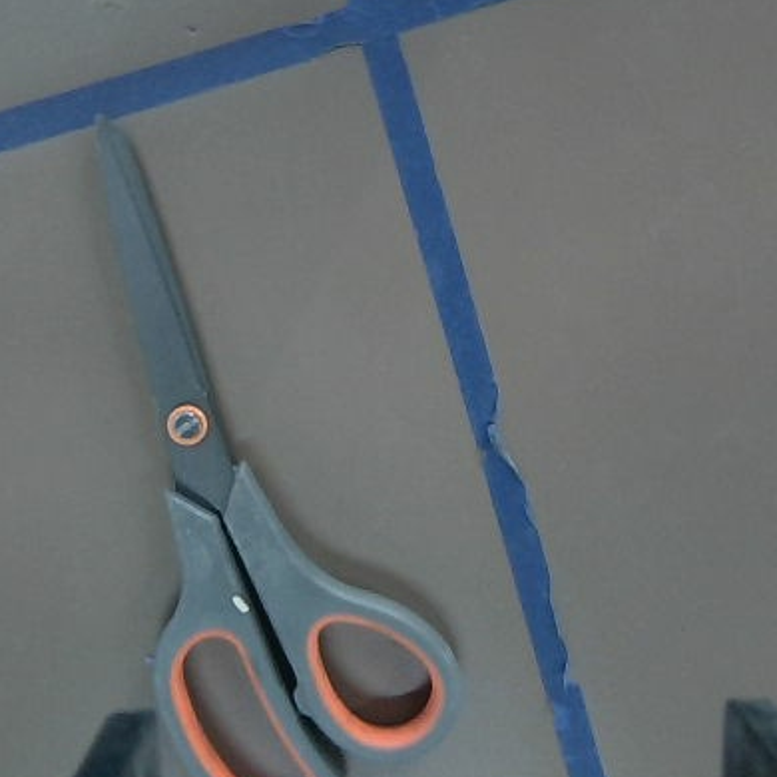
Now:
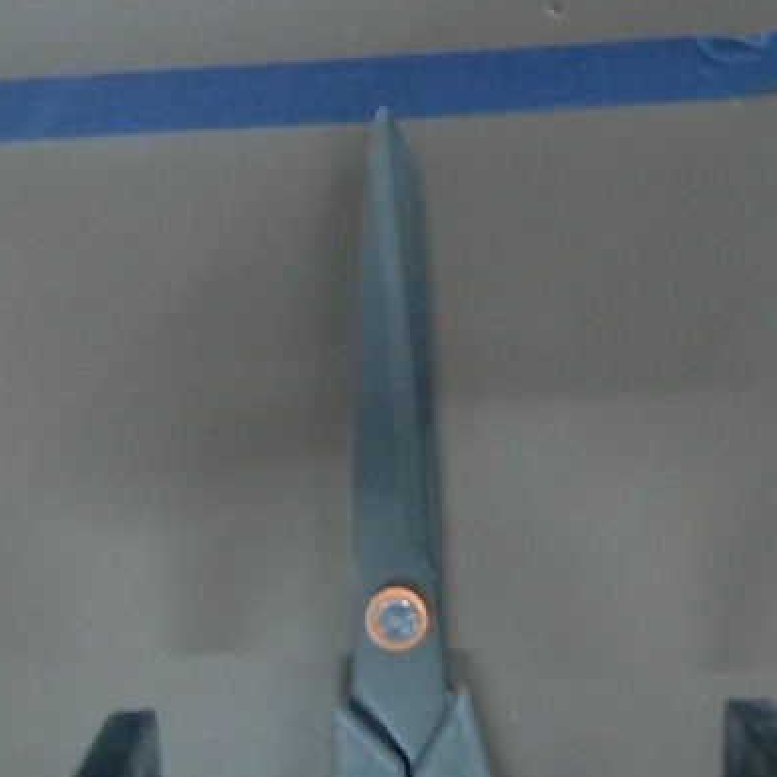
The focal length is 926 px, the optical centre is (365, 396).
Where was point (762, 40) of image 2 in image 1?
[320, 20]
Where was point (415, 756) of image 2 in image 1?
[221, 507]
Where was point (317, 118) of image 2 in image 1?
[64, 130]
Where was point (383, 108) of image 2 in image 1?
[100, 114]
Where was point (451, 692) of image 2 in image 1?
[235, 464]
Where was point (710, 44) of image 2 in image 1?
[289, 30]
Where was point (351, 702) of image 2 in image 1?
[175, 485]
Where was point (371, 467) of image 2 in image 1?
[150, 336]
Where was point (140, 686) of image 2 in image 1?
[46, 516]
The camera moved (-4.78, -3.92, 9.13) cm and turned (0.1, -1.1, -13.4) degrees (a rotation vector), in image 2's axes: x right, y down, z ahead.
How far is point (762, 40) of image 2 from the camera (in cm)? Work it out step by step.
Same point in image 1: (320, 20)
Lens distortion: small
Without the rotation = (320, 20) rotated by (-0.1, 1.1, 13.4) degrees = (426, 24)
Shift in x = 426 - 762 = -336 px
Pixels from centre = 426 - 365 = 61 px
Depth = (focal length × move right - pixels from centre × move ahead) / shift = (926 × (-4.78) - 61 × 9.13) / (-336) = (-4426.28 - 556.93) / (-336) = -4983.21 / (-336) = 14.8 cm
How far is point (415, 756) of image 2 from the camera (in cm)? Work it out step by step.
Same point in image 1: (221, 507)
Lens distortion: small
Without the rotation = (221, 507) rotated by (-0.1, 1.1, 13.4) degrees = (217, 474)
Shift in y = 474 - 756 = -282 px
Pixels from centre = 474 - 396 = 78 px
Depth = (focal length × move down - pixels from centre × move ahead) / shift = (926 × (-3.92) - 78 × 9.13) / (-282) = (-3629.92 - 712.14) / (-282) = -4342.06 / (-282) = 15.4 cm
